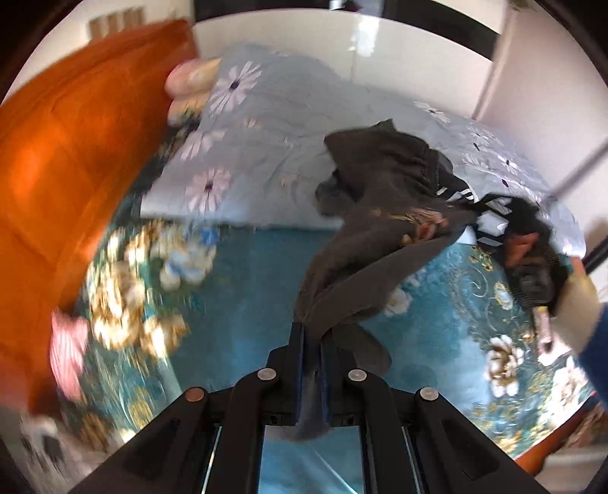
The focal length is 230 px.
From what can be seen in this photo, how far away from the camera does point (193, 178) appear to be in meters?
0.518

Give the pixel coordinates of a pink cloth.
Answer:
(68,350)

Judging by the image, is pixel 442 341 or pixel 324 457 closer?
pixel 324 457

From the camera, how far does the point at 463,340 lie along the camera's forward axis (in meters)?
0.424

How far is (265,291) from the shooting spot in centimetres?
45.9

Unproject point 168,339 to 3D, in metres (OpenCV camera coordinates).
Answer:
(-0.270, 0.143, 0.380)

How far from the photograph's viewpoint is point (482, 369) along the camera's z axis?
38.6 cm

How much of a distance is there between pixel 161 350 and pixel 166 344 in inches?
0.64

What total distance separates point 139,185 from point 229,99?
43.5cm

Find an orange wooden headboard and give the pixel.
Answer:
[68, 152]

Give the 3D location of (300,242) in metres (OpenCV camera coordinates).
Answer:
(-0.017, -0.054, 0.528)

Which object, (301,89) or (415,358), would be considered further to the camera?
(301,89)

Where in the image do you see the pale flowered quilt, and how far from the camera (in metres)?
(266, 160), 0.577 metres

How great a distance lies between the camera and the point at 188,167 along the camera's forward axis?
53.6 cm

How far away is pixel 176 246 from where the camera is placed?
19.22 inches

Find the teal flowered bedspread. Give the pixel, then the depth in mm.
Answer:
(243, 289), 457 mm

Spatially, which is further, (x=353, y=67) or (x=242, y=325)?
(x=353, y=67)

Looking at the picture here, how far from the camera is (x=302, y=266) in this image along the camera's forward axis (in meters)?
0.497

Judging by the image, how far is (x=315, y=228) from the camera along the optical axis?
1.792 ft

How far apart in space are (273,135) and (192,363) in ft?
2.179

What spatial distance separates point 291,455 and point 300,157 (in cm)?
69.9
